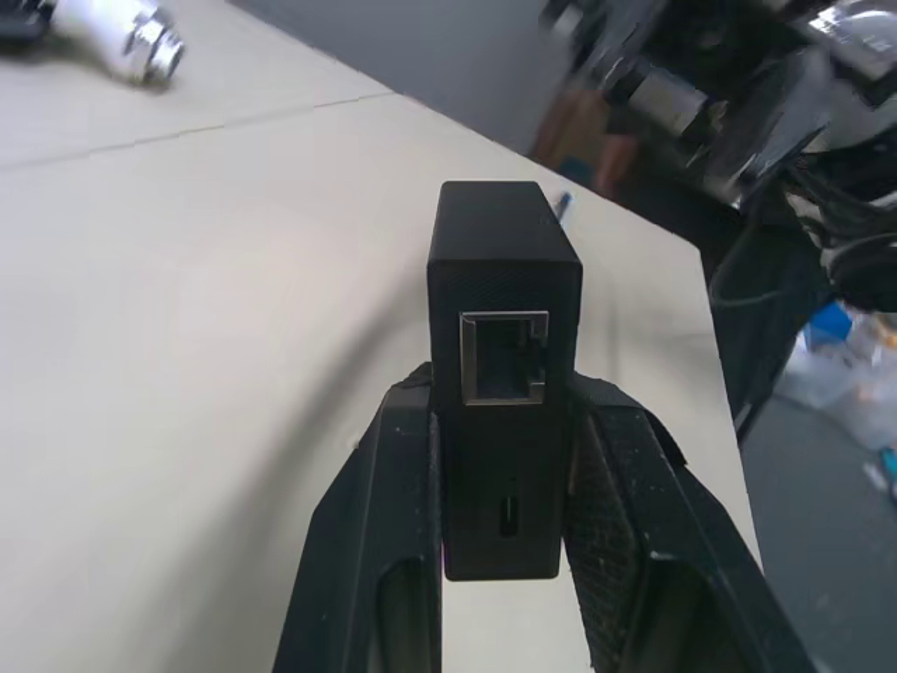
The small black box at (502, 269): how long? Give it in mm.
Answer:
Maybe 76 mm.
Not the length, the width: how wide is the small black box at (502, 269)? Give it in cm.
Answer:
Something like 1.9 cm.
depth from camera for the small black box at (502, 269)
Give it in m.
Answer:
0.075 m.
